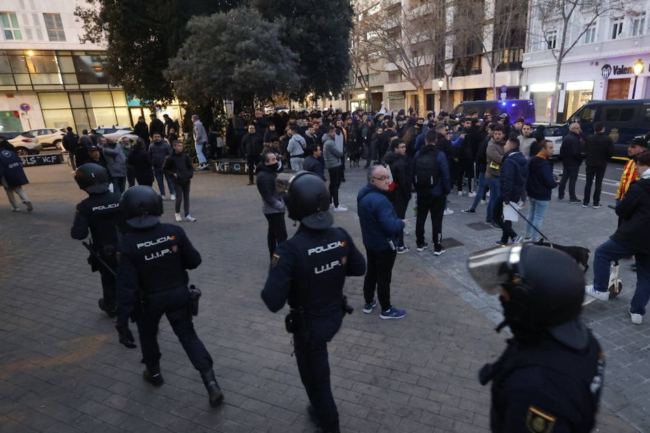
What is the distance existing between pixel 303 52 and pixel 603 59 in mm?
19824

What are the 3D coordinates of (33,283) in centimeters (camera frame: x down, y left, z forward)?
(105, 447, 712)

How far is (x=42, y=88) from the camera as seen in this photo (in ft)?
116

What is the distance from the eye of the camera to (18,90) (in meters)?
34.7

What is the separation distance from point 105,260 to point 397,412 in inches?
141

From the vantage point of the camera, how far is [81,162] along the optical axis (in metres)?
11.1

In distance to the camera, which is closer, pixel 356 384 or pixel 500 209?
pixel 356 384

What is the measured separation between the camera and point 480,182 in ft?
29.7

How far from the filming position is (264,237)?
8740 mm

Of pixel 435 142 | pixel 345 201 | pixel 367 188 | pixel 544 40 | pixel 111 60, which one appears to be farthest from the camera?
pixel 544 40

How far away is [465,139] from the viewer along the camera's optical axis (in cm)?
1015

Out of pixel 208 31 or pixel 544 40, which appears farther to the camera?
pixel 544 40

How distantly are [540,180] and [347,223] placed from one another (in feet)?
13.5

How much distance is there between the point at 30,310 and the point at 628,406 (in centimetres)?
707

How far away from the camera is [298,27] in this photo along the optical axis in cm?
1858

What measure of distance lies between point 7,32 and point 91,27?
17525mm

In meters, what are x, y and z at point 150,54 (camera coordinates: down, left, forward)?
(-7.22, 7.64, 20.06)

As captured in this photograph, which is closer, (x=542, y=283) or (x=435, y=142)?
(x=542, y=283)

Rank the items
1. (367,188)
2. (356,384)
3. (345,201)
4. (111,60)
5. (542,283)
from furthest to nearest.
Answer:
(111,60) > (345,201) > (367,188) > (356,384) > (542,283)

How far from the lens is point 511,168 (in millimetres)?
6406

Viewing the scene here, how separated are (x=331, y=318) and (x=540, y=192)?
5113 mm

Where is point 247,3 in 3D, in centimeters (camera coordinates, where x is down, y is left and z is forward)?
(-909, 318, 1879)

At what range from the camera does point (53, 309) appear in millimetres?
6115
